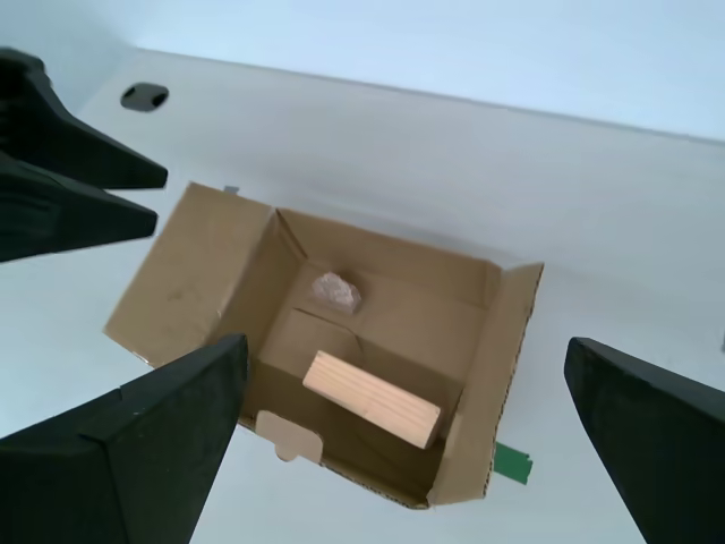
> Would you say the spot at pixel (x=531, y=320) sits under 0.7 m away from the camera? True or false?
true
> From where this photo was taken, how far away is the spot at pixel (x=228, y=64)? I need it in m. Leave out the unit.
0.74
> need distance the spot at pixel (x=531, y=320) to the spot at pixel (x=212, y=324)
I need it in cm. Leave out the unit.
32
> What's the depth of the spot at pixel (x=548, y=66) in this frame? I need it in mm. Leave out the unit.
517
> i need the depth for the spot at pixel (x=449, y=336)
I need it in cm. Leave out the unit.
46
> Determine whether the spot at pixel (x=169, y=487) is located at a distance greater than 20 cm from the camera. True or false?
false
